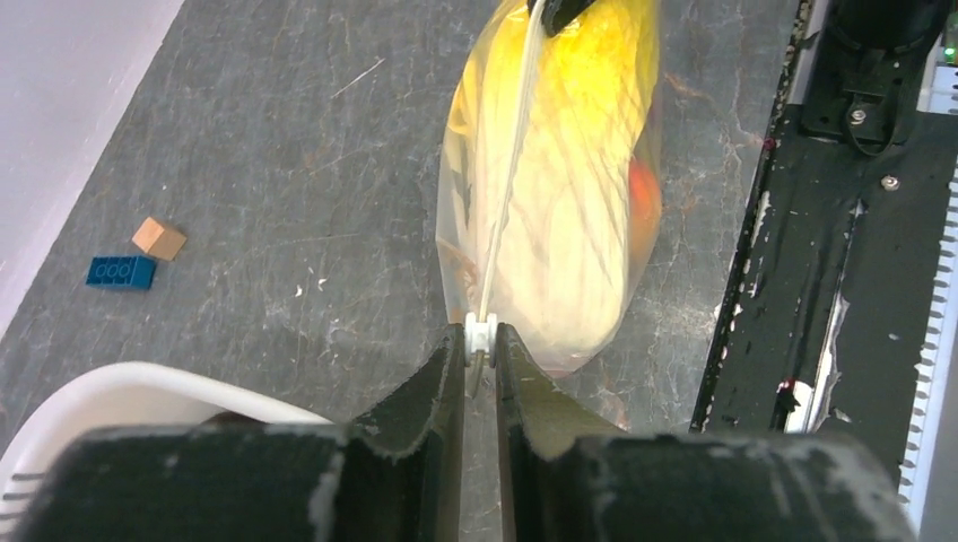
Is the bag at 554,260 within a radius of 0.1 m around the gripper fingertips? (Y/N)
Y
